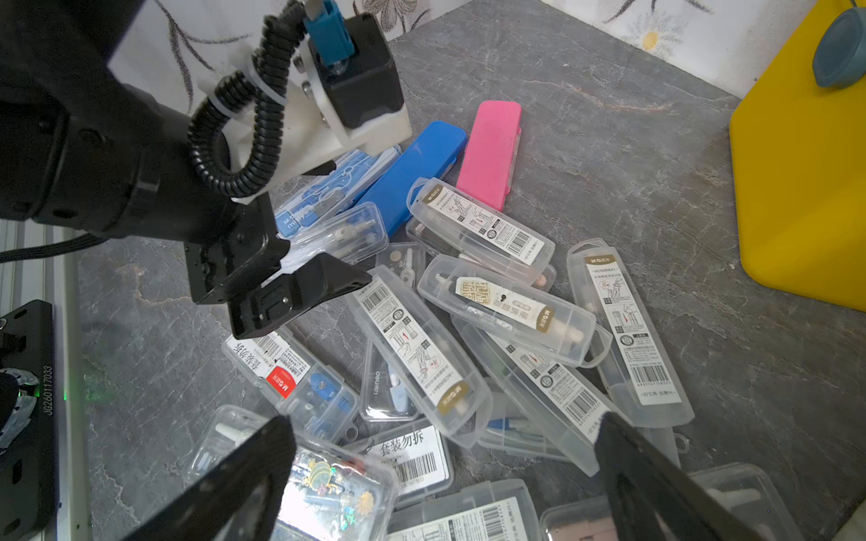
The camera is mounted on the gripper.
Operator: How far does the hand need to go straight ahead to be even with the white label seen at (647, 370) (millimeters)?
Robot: About 84 mm, forward only.
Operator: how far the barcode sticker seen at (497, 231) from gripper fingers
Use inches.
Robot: That's about 7.2 in.
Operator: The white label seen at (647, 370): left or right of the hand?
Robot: right
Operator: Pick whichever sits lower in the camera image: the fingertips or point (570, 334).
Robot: In the camera image, the fingertips appear lower than point (570, 334).
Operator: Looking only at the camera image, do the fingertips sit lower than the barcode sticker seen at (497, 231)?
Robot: Yes.
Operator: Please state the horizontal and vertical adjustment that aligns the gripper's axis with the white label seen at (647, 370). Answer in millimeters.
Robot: It's 132 mm to the right and 57 mm down in the gripper's frame.
